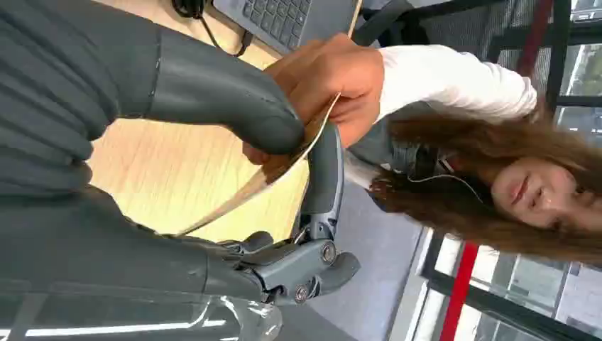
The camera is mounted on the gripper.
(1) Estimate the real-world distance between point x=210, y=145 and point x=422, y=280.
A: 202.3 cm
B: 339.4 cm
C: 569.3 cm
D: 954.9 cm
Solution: B: 339.4 cm
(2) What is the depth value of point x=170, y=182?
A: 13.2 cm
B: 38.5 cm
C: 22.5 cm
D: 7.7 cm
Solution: B: 38.5 cm
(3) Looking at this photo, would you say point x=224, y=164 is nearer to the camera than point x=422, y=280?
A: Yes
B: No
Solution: A: Yes
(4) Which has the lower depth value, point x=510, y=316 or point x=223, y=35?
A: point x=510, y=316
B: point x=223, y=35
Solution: B: point x=223, y=35
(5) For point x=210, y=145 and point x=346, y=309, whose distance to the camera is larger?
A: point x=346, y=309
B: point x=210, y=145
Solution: A: point x=346, y=309
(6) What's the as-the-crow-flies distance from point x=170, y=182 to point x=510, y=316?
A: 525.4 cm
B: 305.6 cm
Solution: B: 305.6 cm
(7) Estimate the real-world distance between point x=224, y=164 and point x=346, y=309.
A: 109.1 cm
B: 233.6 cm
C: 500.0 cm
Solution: B: 233.6 cm
